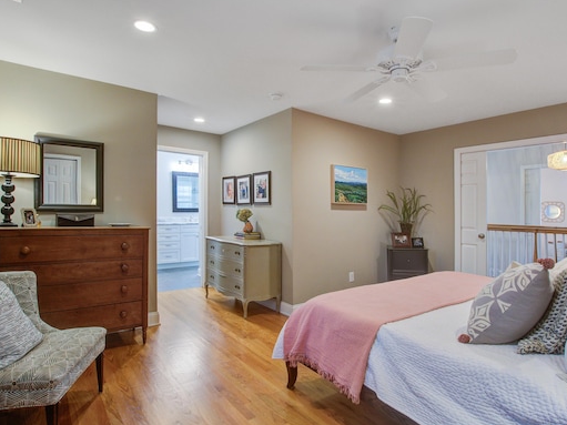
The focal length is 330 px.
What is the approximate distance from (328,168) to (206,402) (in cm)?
290

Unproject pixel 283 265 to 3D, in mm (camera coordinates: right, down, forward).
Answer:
(9, 631, 3906)

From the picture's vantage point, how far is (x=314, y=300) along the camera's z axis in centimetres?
209

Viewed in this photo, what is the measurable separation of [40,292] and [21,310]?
622 mm

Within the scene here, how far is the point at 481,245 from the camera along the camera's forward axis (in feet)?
13.5

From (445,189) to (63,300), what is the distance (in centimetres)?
448

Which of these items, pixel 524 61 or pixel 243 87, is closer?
pixel 524 61

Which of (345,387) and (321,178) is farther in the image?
(321,178)

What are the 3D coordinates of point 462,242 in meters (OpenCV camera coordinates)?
(2.41, 0.40, 4.30)

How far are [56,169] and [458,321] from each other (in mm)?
3319

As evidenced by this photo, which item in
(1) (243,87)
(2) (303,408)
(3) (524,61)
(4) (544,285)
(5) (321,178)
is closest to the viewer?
(4) (544,285)

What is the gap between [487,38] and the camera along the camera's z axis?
217 centimetres

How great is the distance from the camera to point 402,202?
4.95m

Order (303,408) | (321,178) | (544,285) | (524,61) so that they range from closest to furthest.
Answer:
1. (544,285)
2. (303,408)
3. (524,61)
4. (321,178)

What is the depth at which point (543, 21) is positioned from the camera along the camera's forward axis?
6.46 feet

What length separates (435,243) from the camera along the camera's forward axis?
4.59 metres

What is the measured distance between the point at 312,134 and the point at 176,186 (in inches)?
161

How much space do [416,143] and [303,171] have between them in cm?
209

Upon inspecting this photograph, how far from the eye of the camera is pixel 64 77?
3.01m

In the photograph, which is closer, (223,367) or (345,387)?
(345,387)

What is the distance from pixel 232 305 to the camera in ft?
13.9

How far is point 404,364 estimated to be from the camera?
58.2 inches

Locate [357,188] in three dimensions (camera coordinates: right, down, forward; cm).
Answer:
(102, -33, 441)
